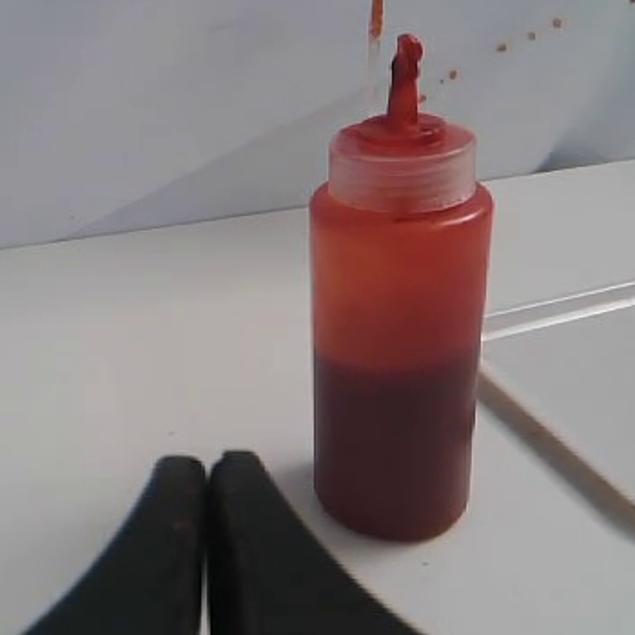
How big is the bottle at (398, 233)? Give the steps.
Actual size ≈ 20.0 cm
Edge pixels: (372, 536), (416, 41)
Size in the image = √((416 − 372)² + (536 − 41)²) = 497 px
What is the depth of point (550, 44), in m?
0.719
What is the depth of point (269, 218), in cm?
72.7
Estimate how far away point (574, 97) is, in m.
0.752
